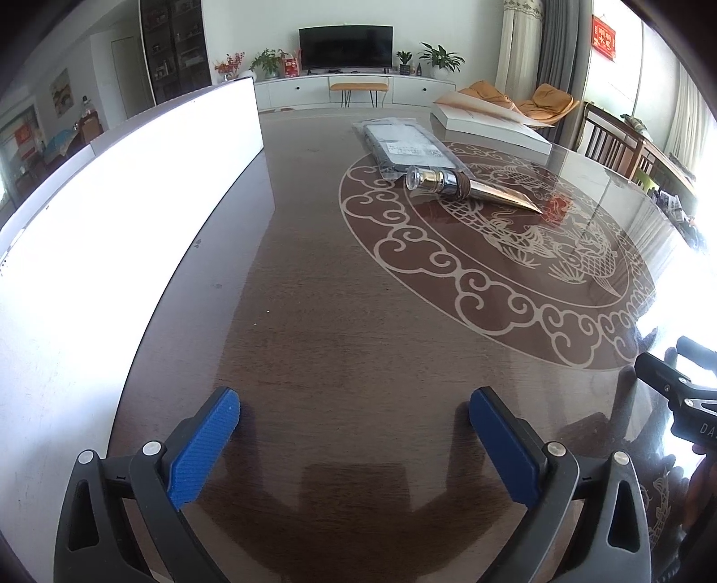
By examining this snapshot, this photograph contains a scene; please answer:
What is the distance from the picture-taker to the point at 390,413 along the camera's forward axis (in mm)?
113

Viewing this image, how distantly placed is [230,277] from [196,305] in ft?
0.091

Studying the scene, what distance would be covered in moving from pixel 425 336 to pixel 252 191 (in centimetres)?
19.9

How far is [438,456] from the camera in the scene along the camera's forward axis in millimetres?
100

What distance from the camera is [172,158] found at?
0.472 feet

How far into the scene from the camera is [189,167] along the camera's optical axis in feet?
0.545

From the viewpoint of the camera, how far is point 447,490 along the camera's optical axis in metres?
0.091

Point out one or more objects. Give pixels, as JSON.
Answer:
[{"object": "long white box", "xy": [112, 215]}]

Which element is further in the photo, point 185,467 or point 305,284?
point 305,284

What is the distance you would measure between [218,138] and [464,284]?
24.2cm

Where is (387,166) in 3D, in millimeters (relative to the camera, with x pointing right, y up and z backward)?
(33, 132, -228)

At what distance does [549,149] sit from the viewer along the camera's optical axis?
0.336 metres

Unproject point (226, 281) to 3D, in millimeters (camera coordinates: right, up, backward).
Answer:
(-78, 18, -160)

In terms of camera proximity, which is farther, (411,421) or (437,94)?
(437,94)

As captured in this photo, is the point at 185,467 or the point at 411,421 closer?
the point at 185,467

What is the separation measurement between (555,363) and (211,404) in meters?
0.171

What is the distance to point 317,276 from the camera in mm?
160

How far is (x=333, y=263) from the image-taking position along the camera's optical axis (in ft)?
0.546
